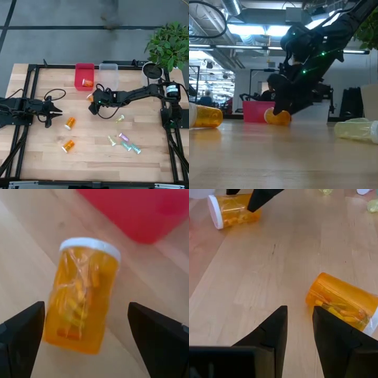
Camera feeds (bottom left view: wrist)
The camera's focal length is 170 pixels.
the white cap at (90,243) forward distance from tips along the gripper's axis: 21 millimeters.
